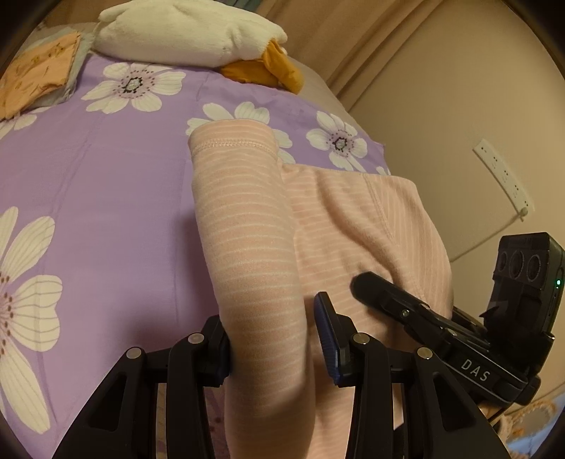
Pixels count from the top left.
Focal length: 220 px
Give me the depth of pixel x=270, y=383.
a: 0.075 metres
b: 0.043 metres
a
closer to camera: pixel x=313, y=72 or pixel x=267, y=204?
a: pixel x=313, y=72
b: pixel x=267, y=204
b
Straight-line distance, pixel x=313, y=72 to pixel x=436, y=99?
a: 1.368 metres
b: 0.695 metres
b
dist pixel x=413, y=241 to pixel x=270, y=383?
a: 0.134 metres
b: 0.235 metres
a
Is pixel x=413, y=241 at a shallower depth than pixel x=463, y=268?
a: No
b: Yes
b
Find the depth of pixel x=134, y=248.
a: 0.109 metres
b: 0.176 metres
b
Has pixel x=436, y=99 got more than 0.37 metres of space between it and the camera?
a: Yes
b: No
a
